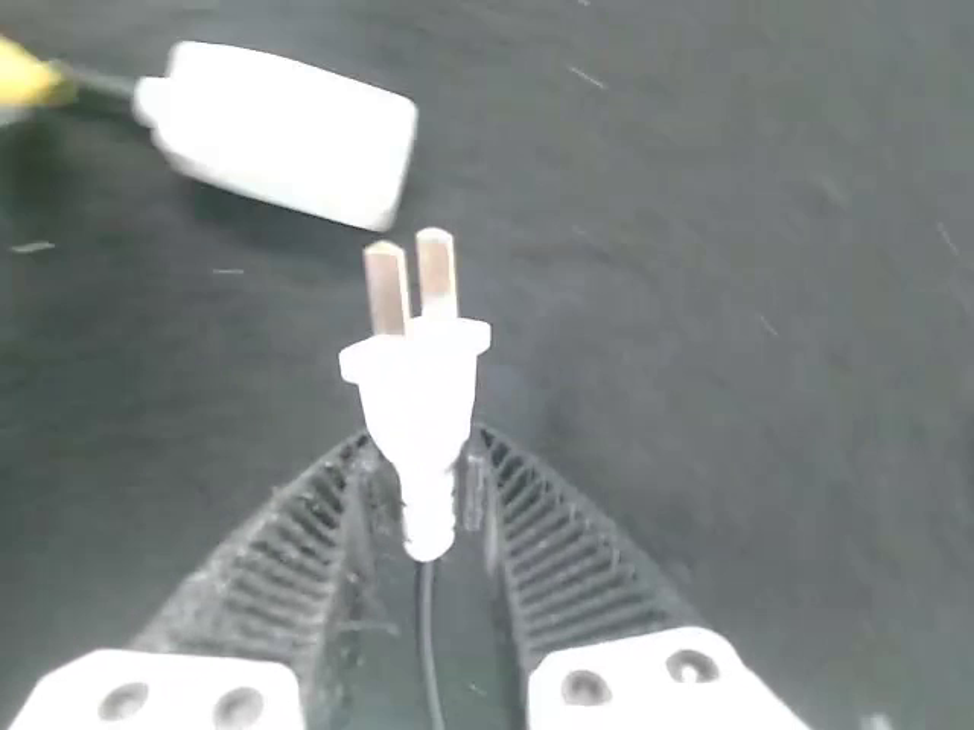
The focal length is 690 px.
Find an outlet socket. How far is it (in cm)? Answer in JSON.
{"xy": [282, 128], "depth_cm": 15.8}
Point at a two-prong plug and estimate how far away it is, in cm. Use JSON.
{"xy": [414, 373], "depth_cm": 11.1}
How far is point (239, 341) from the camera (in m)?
0.171
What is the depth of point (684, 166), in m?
0.201
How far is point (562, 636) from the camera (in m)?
0.083
